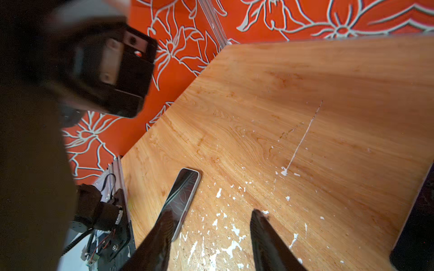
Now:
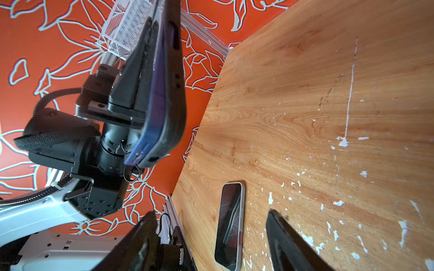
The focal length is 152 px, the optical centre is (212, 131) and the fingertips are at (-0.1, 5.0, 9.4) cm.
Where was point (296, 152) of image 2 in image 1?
[251, 165]
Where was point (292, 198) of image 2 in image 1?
[235, 198]
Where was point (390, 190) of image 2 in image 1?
[298, 213]
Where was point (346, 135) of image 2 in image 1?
[288, 168]
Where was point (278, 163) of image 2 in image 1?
[234, 168]
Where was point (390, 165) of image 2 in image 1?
[304, 198]
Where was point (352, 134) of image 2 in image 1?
[291, 169]
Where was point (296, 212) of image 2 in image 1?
[235, 209]
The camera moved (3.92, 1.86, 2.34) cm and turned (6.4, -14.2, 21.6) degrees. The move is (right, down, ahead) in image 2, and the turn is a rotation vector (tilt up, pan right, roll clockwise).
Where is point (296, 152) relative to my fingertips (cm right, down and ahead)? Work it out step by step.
Same point in image 1: (251, 165)
Lens distortion: small, but non-square pixels can throw off triangulation
Estimated depth ≈ 26.6 cm
Right of the camera ≈ 14.7 cm
Down from the camera ≈ 3.4 cm
From the fingertips = (right, down, depth) - fingertips = (14.7, 3.4, 26.6) - (-0.1, 5.0, 9.4) = (14.8, -1.6, 17.2) cm
Would the fingertips close on that exact spot? no
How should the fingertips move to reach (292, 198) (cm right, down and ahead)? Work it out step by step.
Same point in image 1: (235, 198)
Lens distortion: small, but non-square pixels can throw off triangulation
Estimated depth ≈ 24.3 cm
Right of the camera ≈ 12.9 cm
Down from the camera ≈ 10.1 cm
From the fingertips = (right, down, depth) - fingertips = (12.9, 10.1, 24.3) - (-0.1, 5.0, 9.4) = (13.0, 5.1, 14.9) cm
Would the fingertips close on that exact spot? no
